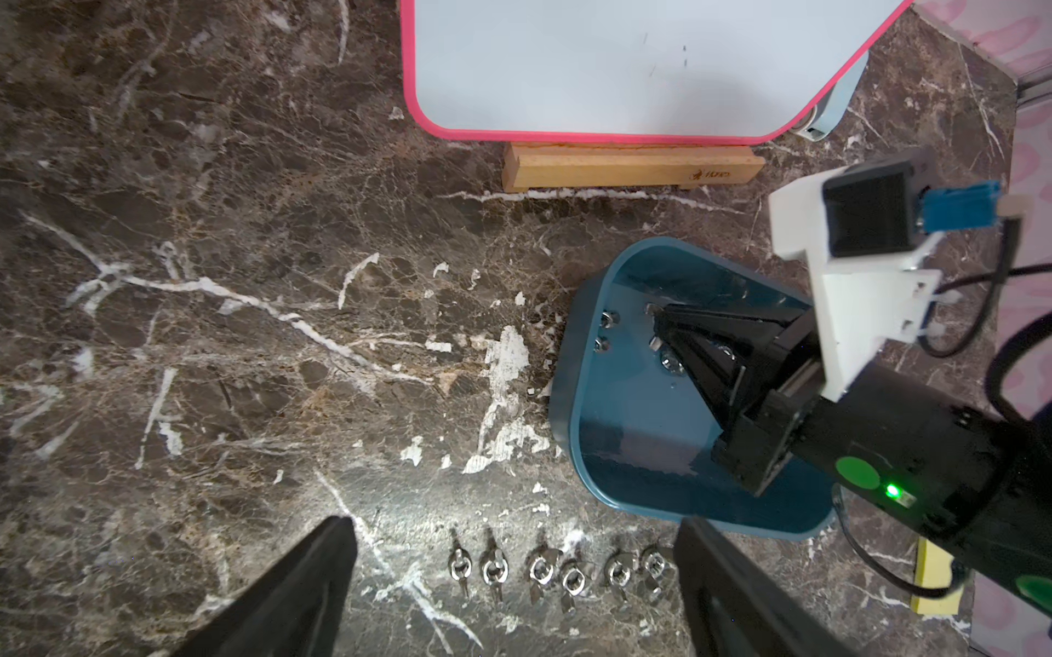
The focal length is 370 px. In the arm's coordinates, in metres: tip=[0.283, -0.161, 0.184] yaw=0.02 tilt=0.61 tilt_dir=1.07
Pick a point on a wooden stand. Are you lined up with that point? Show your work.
Wooden stand: at (538, 165)
Going straight down, the gripper lands at: (434, 418)
Error right in the image ≈ 0.052 m
Error up in the image ≈ 0.145 m
Image right, in the arm's axes = (cos(yaw), sin(yaw)) = (cos(0.02), sin(0.02)) = (1.000, 0.020)
Image up, in the arm's axes = (-sin(yaw), cos(yaw)) = (-0.020, 1.000)
Move = error right * image right + error up * image up = 0.052 * (1.000, 0.020) + 0.145 * (-0.020, 1.000) = (0.049, 0.146) m
Target = tip + move = (0.283, -0.161) + (0.049, 0.146) = (0.332, -0.015) m
Length of the move = sqrt(0.049^2 + 0.146^2) = 0.154 m
Lined up (within 0.02 m)? 0.154 >= 0.02, so no
